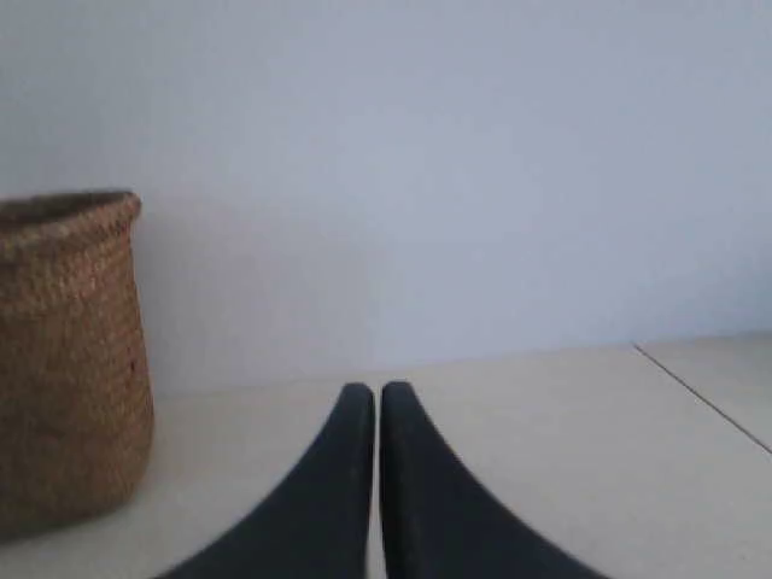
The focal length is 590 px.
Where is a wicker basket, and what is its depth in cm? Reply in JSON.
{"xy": [71, 350], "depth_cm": 45.3}
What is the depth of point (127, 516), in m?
0.50
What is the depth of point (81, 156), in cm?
60.1
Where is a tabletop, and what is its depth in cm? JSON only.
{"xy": [706, 391], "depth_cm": 60.4}
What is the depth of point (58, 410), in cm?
45.3
